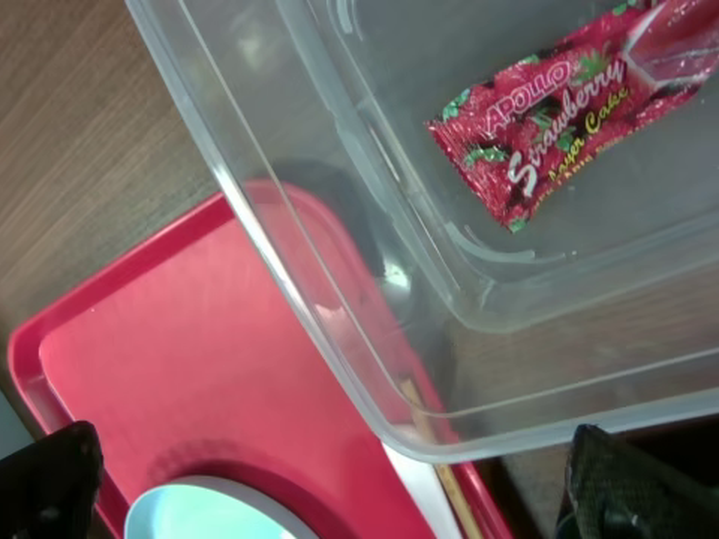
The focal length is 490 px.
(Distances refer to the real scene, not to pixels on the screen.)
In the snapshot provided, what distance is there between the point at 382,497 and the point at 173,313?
0.547 feet

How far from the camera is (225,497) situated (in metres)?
0.325

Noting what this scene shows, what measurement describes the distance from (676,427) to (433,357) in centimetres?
10.7

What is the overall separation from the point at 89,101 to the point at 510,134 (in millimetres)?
227

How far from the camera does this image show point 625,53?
166 mm

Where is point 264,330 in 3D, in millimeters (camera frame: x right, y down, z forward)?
(-54, 34, 274)

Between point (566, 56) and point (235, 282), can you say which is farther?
point (235, 282)

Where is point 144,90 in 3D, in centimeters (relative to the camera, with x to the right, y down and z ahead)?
(-11.4, -9.5, 25.1)

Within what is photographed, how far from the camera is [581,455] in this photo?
0.303 ft

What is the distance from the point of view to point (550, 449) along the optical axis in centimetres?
24.1

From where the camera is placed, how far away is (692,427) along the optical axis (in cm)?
21.4

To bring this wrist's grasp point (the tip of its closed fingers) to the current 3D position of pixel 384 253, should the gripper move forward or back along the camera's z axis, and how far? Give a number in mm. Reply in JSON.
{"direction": "forward", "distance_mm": 138}

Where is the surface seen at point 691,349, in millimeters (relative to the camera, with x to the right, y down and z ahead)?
(136, 33, 205)

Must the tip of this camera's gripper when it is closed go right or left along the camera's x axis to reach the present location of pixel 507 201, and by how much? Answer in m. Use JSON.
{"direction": "right", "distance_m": 0.063}

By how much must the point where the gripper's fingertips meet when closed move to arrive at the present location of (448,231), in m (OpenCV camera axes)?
(0.045, -0.052, 0.124)

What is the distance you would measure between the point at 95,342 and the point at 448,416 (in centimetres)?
24.1

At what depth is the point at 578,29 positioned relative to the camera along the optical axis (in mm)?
170

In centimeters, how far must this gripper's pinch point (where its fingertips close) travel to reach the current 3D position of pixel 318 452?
20.9

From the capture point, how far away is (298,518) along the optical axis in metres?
0.311

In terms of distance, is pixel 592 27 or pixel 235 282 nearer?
pixel 592 27

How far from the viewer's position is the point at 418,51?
0.200 m

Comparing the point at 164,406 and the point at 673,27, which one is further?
the point at 164,406

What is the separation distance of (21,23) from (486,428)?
337 millimetres

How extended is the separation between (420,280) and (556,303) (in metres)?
0.060

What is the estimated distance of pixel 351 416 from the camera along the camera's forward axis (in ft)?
0.892

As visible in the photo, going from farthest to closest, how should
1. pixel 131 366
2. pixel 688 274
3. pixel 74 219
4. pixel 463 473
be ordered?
pixel 131 366
pixel 74 219
pixel 463 473
pixel 688 274

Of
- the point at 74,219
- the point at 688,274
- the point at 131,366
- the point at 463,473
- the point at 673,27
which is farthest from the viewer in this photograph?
the point at 131,366
